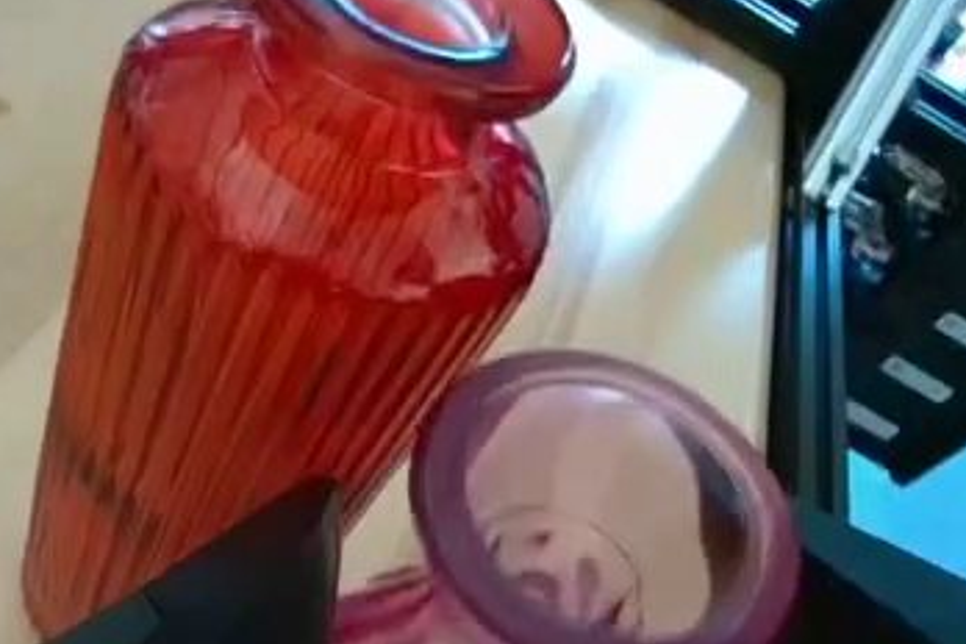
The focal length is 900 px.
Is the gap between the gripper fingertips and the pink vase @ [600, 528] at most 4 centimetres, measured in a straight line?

yep

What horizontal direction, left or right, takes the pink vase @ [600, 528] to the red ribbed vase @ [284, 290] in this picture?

left

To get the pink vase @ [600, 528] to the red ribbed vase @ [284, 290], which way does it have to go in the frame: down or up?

up

